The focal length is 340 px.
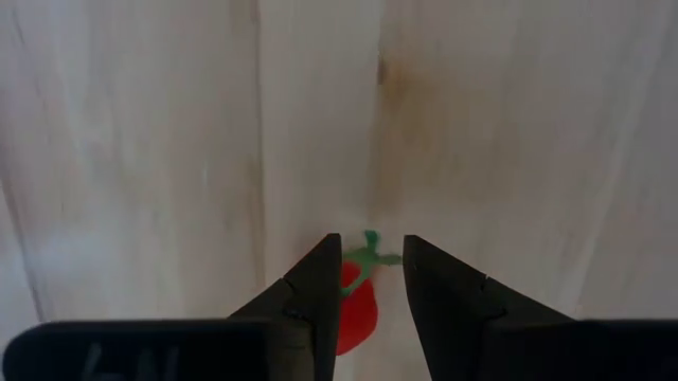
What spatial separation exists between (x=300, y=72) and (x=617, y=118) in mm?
120

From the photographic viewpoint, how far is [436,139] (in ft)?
0.448

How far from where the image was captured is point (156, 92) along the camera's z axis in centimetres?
14.7

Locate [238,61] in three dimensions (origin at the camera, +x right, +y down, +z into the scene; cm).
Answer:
(-4.1, -5.3, 13.8)

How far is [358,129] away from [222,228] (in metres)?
0.080

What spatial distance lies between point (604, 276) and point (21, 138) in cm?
27.4

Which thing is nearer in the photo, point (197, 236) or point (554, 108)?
point (554, 108)

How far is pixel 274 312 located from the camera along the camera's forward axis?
6.0 cm

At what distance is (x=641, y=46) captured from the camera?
0.117 meters

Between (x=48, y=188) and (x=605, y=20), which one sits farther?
(x=48, y=188)

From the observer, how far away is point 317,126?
5.57 inches

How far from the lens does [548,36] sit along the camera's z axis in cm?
12.0

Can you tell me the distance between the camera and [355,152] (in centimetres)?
14.3

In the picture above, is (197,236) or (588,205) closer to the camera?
(588,205)

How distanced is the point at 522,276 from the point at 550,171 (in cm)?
4.8

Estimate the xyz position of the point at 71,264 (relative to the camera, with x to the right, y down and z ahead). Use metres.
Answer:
(-0.146, 0.038, 0.184)

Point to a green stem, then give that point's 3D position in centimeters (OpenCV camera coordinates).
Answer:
(373,254), at (1.4, 2.8, 15.6)

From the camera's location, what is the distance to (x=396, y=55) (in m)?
0.129
